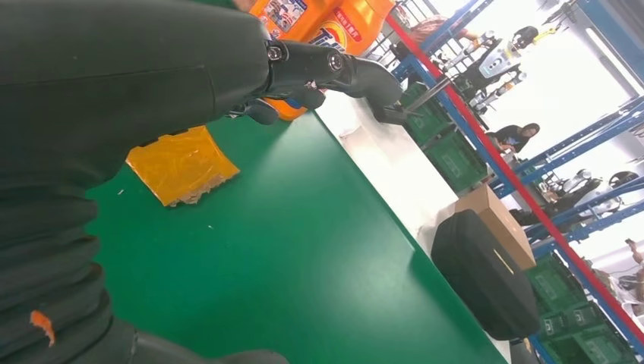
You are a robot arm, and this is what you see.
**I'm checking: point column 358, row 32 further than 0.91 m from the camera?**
Nope.

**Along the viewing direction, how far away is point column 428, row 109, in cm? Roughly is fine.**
It's about 217 cm away.

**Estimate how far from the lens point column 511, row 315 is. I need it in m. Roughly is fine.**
It's roughly 0.68 m from the lens.

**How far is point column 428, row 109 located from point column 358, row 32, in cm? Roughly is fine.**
I'd say 181 cm.

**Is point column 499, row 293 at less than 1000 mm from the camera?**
Yep.

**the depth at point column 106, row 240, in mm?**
Roughly 286 mm from the viewpoint.

